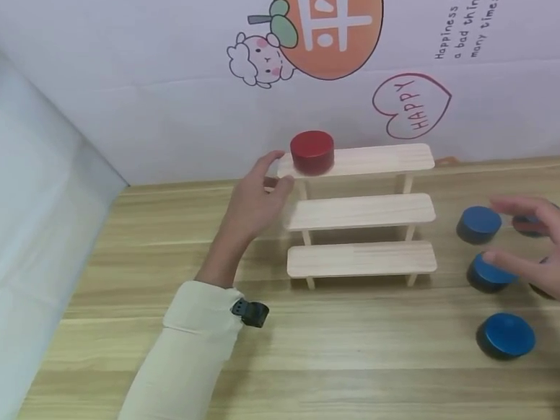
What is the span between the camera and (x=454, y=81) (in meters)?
0.556

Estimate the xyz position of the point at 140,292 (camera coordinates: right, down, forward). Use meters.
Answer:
(-0.221, 0.145, 0.555)

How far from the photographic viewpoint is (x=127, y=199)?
674 millimetres

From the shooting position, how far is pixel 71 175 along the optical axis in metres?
0.594

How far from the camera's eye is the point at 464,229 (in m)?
0.503

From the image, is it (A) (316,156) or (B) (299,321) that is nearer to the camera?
(A) (316,156)

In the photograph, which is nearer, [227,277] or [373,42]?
[227,277]

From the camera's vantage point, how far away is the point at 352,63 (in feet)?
1.448

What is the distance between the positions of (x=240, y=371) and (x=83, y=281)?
0.321m

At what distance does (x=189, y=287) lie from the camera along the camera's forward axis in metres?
0.362

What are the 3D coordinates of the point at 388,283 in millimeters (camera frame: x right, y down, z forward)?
(157, 119, 487)

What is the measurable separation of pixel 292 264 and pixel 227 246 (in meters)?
0.128

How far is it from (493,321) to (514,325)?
0.072 ft

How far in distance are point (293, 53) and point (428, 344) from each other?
447 mm

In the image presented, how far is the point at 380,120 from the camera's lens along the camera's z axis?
0.528 m

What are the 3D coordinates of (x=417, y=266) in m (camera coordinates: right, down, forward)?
(0.181, 0.083, 0.442)

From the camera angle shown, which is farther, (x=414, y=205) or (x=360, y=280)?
(x=360, y=280)

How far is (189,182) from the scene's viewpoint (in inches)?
26.58

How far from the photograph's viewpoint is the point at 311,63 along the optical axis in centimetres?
44.9

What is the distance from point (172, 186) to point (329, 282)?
14.58 inches

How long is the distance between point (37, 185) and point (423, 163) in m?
0.543
